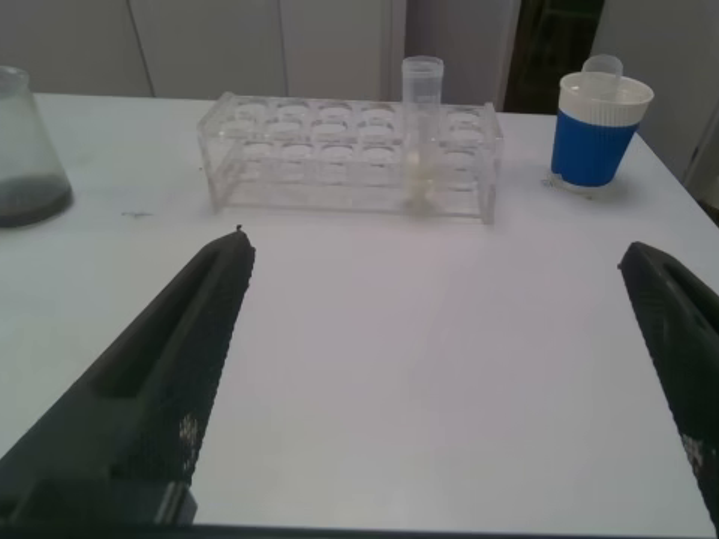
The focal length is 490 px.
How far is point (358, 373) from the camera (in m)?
0.289
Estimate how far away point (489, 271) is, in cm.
36.4
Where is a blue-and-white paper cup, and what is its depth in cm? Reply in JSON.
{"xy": [598, 120], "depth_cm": 40.8}
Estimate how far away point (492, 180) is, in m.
0.394
